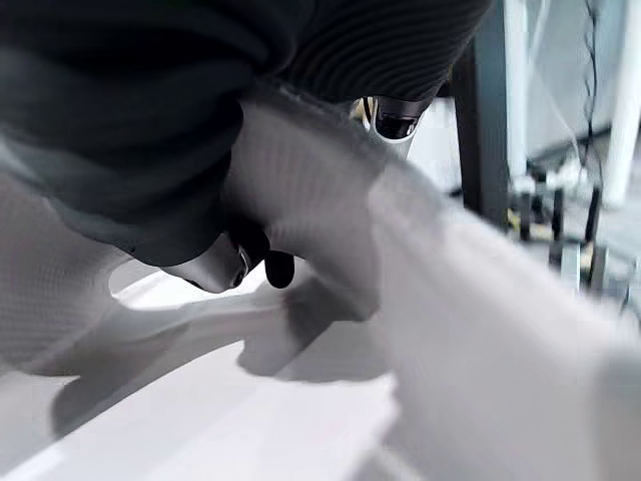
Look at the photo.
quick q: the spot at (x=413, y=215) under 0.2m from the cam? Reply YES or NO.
YES.
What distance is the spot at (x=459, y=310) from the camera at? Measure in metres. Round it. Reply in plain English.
The z-distance from the camera to the spot at (x=459, y=310) is 0.09m.
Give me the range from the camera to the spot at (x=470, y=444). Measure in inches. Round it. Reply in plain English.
The distance between the lens and the spot at (x=470, y=444) is 3in.
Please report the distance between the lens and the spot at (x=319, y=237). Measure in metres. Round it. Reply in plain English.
The spot at (x=319, y=237) sits 0.10m from the camera.
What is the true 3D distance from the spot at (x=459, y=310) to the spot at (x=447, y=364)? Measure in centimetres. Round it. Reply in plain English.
Measured point to point, the spot at (x=459, y=310) and the spot at (x=447, y=364) are 2cm apart.
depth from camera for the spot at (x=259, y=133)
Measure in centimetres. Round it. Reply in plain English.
Along the camera's viewing axis, the spot at (x=259, y=133) is 8cm out.
